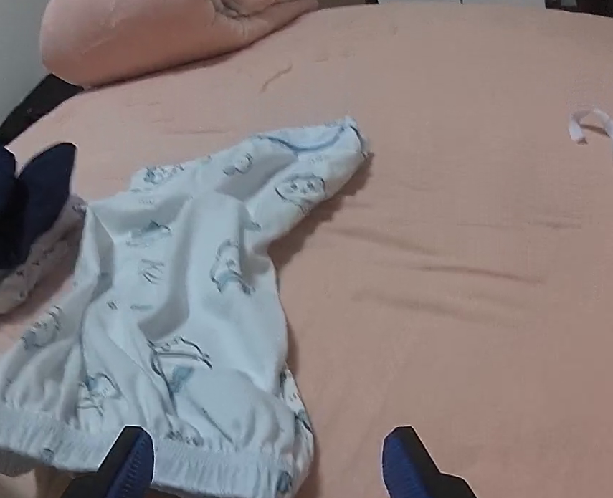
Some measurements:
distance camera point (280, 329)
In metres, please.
roughly 0.213 metres
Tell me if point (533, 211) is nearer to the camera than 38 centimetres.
yes
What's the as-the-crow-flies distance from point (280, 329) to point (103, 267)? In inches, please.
roughly 5.1 inches
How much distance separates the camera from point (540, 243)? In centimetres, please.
roughly 24.8 centimetres
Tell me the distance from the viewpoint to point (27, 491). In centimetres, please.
roughly 17.0 centimetres
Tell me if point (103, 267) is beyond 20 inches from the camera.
no
